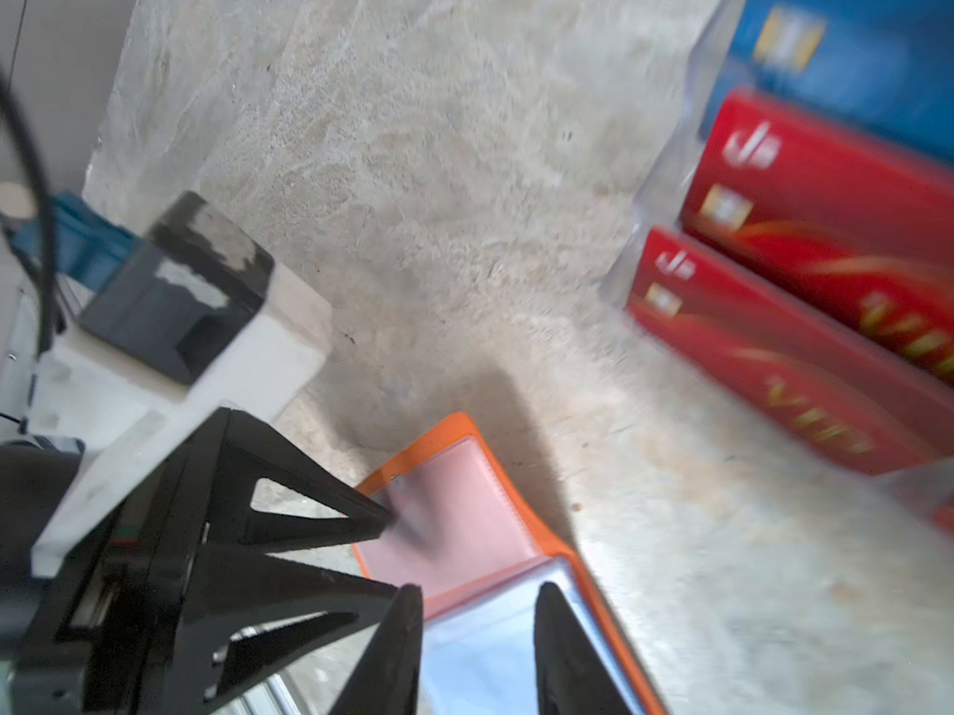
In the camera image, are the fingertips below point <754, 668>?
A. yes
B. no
B
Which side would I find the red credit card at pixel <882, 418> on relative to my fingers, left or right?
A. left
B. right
B
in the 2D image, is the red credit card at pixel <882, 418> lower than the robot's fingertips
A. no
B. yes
A
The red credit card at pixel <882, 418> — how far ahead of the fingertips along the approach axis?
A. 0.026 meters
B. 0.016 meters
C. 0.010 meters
A
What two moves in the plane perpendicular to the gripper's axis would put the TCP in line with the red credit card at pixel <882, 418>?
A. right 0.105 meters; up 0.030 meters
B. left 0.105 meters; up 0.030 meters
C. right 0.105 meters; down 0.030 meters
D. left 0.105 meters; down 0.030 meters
A
